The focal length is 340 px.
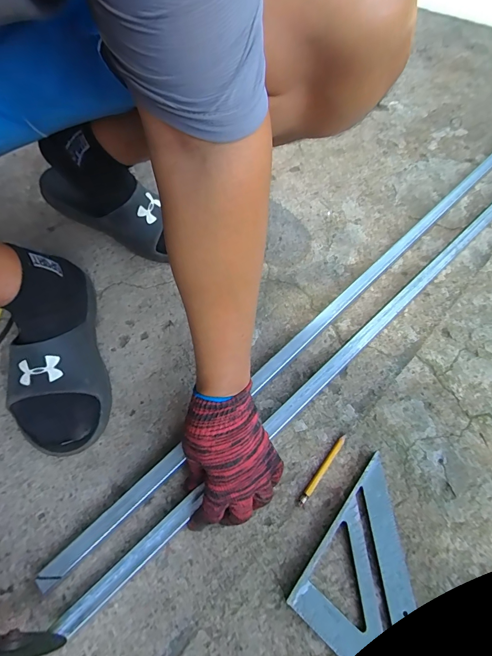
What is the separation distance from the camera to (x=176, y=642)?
358mm

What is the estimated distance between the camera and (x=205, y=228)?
0.804 ft

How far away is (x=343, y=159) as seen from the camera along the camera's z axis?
0.68 meters

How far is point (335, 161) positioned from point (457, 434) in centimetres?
55.3

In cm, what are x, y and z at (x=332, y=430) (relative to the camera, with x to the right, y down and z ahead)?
(11.3, 12.9, 43.7)

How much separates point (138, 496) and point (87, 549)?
0.06 meters

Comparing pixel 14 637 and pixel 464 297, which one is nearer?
pixel 14 637

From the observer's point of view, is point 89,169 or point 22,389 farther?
point 89,169

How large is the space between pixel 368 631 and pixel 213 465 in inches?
8.60

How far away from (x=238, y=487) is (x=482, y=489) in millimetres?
290

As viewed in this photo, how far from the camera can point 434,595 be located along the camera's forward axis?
0.35m

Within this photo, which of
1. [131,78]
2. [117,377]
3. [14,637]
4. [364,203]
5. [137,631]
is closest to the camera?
[131,78]

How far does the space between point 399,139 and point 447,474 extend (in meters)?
0.66

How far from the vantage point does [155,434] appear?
0.45 meters

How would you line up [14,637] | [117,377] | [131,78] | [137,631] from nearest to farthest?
[131,78]
[14,637]
[137,631]
[117,377]

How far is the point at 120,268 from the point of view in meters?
0.58

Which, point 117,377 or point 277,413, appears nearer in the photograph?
point 277,413

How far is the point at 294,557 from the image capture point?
14.94 inches

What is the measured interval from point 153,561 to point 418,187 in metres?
0.72

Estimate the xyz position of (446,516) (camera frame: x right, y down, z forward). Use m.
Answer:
(0.229, 0.213, 0.382)

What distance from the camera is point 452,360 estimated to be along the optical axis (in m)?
0.46

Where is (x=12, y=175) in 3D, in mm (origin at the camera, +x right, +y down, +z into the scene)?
(-468, -311, 703)

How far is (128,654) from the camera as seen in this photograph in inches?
14.09
